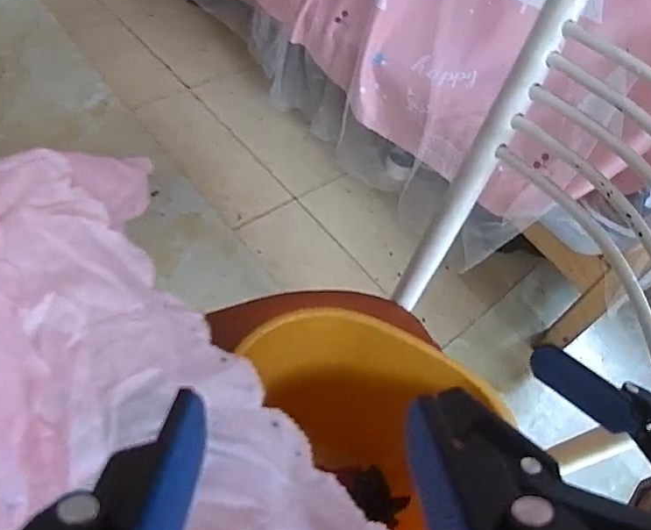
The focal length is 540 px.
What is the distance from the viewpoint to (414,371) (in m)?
0.402

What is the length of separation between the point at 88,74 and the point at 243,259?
0.807m

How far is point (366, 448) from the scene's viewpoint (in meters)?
0.488

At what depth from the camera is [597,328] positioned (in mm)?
1287

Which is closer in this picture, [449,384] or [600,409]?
[600,409]

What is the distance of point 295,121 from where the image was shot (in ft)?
4.824

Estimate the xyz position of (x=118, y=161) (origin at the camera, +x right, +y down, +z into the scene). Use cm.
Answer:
(-14.4, -7.3, 35.4)

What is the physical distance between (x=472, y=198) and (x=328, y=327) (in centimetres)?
24.1

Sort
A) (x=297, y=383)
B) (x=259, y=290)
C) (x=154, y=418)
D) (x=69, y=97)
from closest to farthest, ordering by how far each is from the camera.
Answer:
(x=154, y=418)
(x=297, y=383)
(x=259, y=290)
(x=69, y=97)

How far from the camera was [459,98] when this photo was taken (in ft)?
3.526

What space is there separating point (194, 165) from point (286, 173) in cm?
23.0

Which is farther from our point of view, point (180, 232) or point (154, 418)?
point (180, 232)

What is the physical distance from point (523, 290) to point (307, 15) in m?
0.860

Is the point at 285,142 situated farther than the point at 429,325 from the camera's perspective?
Yes

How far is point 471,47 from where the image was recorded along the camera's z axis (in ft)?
3.388

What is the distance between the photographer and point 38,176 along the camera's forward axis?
26.3 centimetres

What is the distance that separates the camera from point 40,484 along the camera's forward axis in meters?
0.177

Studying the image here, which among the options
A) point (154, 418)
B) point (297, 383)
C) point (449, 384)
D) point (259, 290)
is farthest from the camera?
point (259, 290)

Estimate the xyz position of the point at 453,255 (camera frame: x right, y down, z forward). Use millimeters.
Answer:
(294, -22, 1222)

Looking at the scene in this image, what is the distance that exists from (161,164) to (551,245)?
0.926 m

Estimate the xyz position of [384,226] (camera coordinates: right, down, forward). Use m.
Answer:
(0.143, -0.094, 1.315)

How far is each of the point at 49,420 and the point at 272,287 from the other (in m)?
0.958

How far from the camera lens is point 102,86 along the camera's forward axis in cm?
141.3
